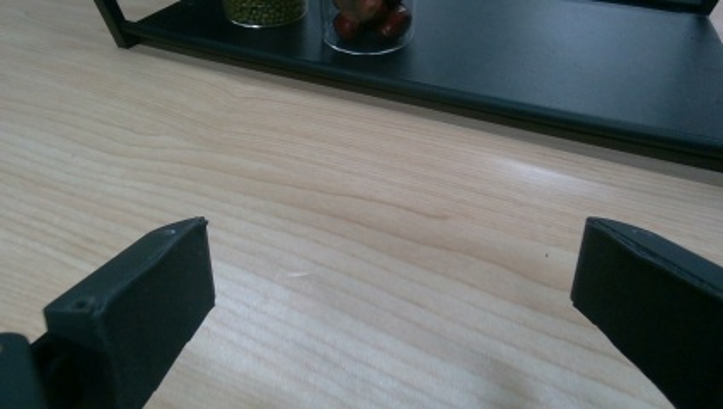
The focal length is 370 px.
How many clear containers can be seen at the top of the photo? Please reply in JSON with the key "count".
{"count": 2}
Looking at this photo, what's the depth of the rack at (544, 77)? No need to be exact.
22 cm.
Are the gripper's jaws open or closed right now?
The jaws are open, with a wide gap between them.
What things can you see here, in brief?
Wooden surface, black shelf, clear containers with green and reddish-brown contents, dark gripper jaws
